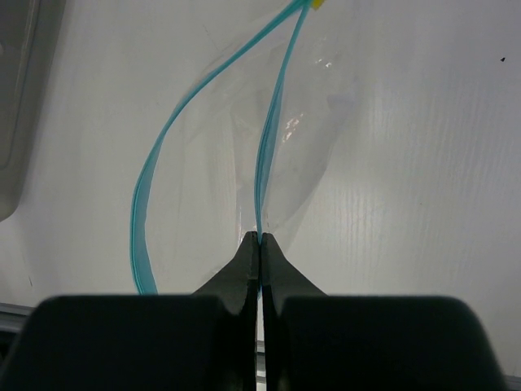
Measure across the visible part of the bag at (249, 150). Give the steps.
Physical size ≈ 14.5 cm
Edges: (172, 113), (317, 183)
Size in the image = √((317 - 172)² + (183 - 113)²) = 161 px
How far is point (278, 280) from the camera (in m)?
0.09
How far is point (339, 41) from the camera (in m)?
0.24
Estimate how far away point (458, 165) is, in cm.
24.9
